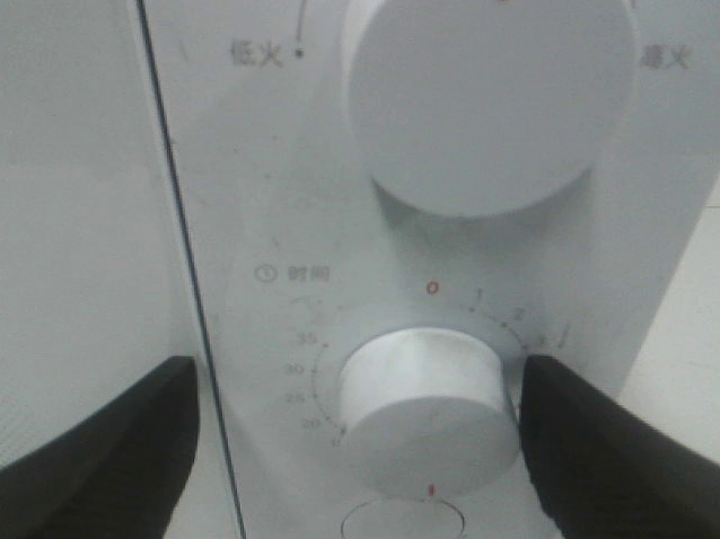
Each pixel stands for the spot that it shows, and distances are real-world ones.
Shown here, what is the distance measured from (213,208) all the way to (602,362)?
8.8 cm

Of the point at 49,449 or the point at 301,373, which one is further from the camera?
the point at 301,373

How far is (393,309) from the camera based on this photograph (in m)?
0.11

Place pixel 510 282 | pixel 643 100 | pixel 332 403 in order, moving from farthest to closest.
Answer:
pixel 332 403 > pixel 510 282 > pixel 643 100

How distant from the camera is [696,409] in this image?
10.29 inches

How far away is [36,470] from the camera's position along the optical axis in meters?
0.07

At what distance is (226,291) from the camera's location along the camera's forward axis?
110 millimetres

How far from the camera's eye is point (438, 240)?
10.3 centimetres

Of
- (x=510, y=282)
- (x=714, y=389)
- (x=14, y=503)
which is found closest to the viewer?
(x=14, y=503)

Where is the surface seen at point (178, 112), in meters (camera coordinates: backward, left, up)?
(-0.088, 0.028, 0.025)

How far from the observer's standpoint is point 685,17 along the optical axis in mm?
81

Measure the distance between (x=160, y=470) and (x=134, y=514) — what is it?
0.01 metres

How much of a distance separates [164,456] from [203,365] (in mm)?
25

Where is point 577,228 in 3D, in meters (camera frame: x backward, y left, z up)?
(-0.103, -0.039, 0.008)

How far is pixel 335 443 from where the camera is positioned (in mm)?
139

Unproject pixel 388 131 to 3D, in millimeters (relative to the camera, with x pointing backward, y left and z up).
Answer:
(-73, -4, 18)

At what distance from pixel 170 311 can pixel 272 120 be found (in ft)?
0.15

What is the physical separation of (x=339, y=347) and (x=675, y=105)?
0.07 metres

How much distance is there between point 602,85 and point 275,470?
0.12m

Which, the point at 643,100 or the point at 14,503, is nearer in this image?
the point at 14,503

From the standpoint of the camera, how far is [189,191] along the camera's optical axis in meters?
0.10

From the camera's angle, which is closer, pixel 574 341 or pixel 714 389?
pixel 574 341

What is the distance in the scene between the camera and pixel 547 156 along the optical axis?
0.07m
